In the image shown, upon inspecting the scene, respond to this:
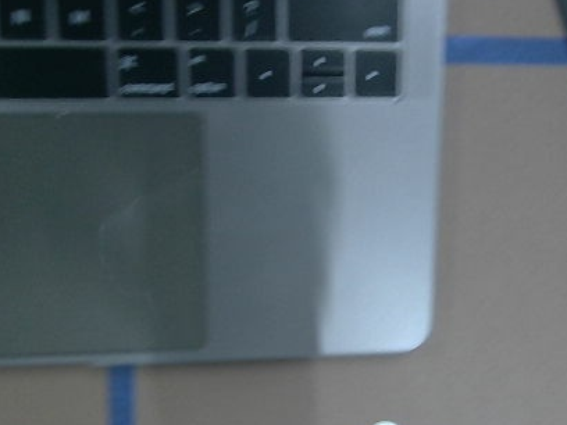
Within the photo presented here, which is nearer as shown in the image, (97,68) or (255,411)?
(97,68)

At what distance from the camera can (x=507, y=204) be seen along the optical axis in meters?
0.25

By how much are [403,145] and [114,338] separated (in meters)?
0.13

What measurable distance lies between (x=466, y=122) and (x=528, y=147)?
0.03 meters

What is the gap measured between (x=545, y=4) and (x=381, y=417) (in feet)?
0.57

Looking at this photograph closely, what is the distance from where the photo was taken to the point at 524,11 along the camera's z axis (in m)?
0.24

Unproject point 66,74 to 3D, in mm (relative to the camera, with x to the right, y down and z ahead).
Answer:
(-74, -47, 231)

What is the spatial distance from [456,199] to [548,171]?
3.8 centimetres

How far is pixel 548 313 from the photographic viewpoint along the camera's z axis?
25.2cm

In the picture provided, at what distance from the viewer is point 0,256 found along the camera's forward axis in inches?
9.50

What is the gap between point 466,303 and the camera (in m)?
0.25

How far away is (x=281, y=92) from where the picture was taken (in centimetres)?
23.3

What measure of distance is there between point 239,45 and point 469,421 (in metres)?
0.17

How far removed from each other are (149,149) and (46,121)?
0.04 meters

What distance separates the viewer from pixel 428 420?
257 mm

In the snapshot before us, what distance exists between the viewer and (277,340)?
24.9 cm

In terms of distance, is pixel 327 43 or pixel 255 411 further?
pixel 255 411

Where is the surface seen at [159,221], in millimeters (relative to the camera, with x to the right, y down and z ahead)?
(-45, 3, 240)

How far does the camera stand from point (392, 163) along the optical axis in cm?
24.0

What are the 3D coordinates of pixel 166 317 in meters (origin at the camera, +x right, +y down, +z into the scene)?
(-0.044, 0.040, 0.247)
